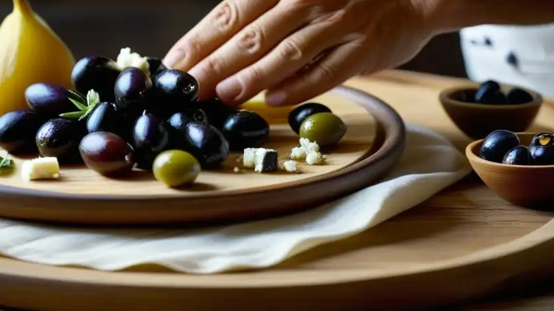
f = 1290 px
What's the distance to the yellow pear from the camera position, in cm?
Approx. 85.0 cm
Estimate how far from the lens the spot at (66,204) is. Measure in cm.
Approx. 68.9 cm
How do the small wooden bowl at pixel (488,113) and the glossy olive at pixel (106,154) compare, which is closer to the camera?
The glossy olive
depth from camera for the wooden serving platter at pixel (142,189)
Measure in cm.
Approx. 72.2 cm
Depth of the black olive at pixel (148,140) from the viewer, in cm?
Approx. 73.8 cm
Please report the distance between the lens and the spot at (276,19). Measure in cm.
Approx. 88.1 cm
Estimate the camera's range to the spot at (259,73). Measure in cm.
Approx. 85.9 cm
